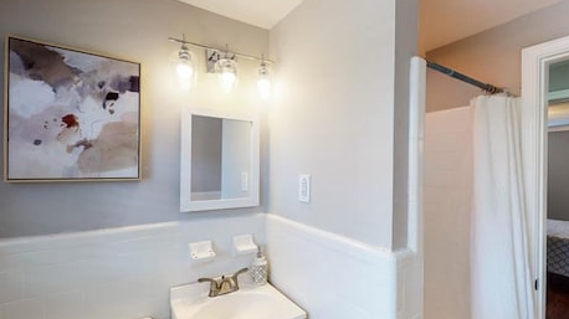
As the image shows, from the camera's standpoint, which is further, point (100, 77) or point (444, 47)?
point (444, 47)

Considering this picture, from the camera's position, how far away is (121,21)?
127 cm

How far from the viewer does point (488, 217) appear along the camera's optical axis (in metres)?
1.33

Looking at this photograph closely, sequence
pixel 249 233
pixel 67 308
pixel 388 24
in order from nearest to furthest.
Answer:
1. pixel 388 24
2. pixel 67 308
3. pixel 249 233

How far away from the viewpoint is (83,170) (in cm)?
115

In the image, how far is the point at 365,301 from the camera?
0.97 metres

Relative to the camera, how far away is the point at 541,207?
131 cm

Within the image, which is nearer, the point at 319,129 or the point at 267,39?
the point at 319,129

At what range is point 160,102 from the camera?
1.34 m

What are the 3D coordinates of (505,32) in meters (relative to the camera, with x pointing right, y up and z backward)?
(1.20, 0.69, -1.46)

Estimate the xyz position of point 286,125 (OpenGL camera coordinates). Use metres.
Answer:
(0.01, 0.18, -1.48)

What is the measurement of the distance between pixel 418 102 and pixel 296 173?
0.65 metres

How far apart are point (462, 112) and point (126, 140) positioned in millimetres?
1825

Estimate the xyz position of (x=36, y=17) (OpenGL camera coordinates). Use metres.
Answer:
(-1.01, 0.58, -1.12)

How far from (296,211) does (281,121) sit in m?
0.52

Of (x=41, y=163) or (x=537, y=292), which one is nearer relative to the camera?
(x=41, y=163)

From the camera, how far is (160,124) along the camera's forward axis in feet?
4.39

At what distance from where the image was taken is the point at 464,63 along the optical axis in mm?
1652

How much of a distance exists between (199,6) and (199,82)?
40 centimetres

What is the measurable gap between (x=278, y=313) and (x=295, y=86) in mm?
1131

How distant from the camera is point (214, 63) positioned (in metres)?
1.45

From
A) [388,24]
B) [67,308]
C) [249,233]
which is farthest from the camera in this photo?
[249,233]

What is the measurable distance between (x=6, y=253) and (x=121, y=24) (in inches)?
42.3
